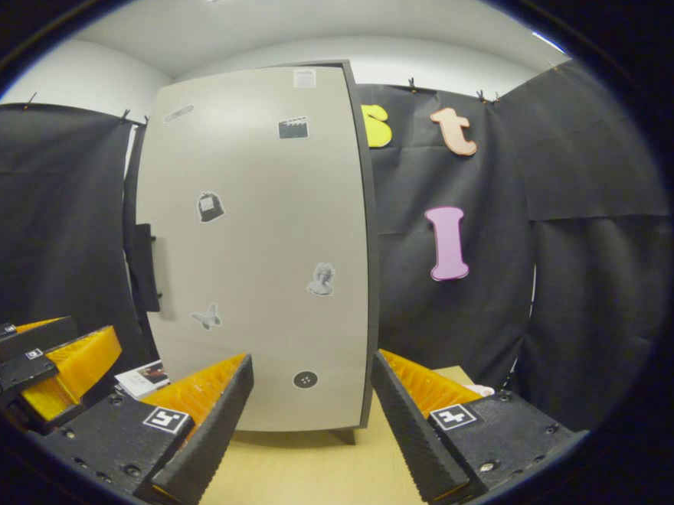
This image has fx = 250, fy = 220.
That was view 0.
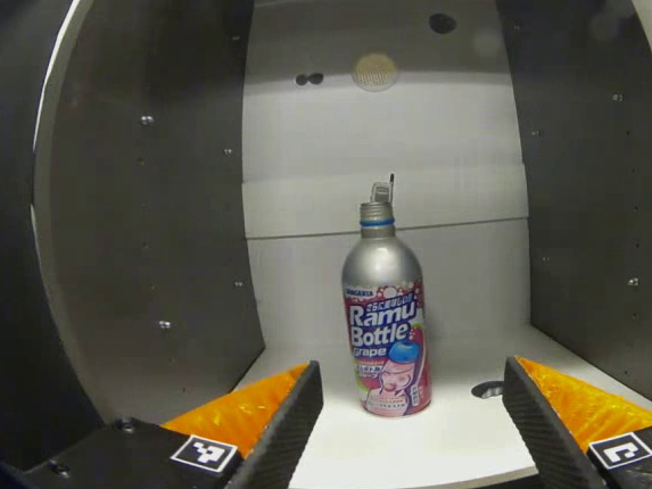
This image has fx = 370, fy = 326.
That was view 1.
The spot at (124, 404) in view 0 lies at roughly 0.052 m from the camera.
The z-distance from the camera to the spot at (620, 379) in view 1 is 0.199 m.
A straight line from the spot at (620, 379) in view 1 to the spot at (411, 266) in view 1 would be 0.203 m long.
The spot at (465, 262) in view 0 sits 0.943 m from the camera.
